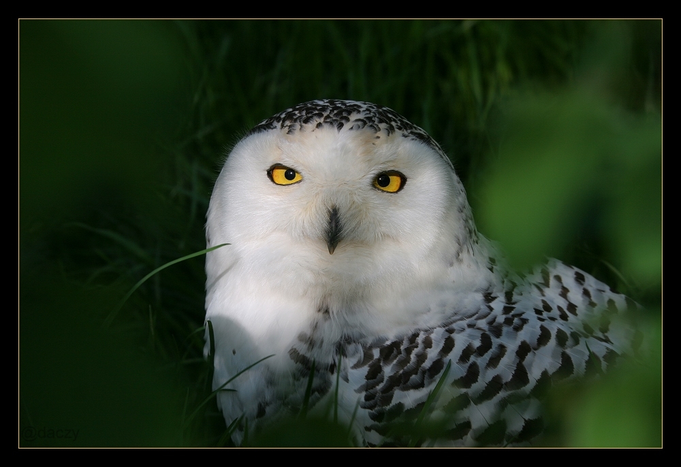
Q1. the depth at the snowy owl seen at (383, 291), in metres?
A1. Estimated at 0.539 metres.

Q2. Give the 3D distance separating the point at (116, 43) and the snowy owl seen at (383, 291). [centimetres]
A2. About 27.7 centimetres, straight-line.

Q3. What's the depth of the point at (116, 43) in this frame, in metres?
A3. Estimated at 0.306 metres.

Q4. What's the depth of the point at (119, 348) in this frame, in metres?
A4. I'd say 0.297 metres.

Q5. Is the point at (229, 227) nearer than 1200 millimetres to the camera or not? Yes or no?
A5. Yes

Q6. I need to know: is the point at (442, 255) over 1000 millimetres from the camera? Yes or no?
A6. No

